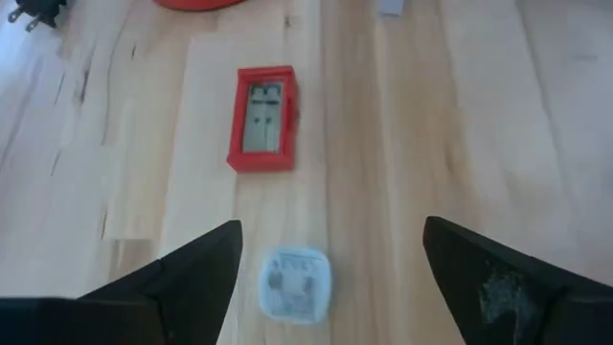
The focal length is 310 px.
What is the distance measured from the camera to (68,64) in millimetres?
237

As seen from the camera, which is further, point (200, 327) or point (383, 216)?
point (383, 216)

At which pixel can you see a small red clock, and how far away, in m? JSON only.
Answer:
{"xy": [262, 117], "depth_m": 0.182}

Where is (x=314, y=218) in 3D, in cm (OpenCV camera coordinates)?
(0.3, 2.4, 17.0)

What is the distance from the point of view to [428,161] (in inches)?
6.70

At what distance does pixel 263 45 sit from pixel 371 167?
0.12 m

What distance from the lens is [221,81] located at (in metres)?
0.21

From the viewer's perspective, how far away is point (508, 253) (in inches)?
3.02

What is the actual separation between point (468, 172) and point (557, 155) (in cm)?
4.6

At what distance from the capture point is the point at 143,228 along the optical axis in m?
0.18

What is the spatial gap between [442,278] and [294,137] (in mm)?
117

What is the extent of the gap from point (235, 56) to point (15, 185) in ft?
0.57

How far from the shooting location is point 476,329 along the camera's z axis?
0.262ft

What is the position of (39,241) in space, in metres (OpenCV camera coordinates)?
(-0.168, 0.041, 0.192)

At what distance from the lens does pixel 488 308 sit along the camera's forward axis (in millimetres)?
75

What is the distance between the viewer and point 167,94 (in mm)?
213

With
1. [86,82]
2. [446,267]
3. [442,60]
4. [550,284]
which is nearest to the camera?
[550,284]

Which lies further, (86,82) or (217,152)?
(86,82)

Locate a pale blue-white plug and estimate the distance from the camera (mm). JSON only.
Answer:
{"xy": [294, 282], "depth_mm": 128}
